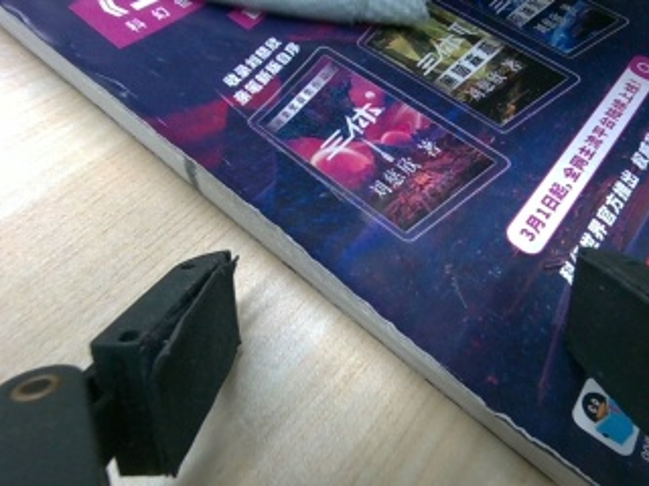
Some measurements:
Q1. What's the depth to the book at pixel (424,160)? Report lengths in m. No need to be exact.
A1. Close to 0.12 m.

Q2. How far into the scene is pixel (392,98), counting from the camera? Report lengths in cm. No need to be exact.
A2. That's 13 cm.

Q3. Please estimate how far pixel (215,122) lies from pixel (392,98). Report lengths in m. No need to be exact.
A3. Somewhere around 0.05 m.

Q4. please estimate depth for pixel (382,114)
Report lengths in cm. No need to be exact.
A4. About 13 cm from the camera.

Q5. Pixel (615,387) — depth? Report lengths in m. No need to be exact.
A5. About 0.07 m.

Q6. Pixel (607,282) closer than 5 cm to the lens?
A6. Nope.

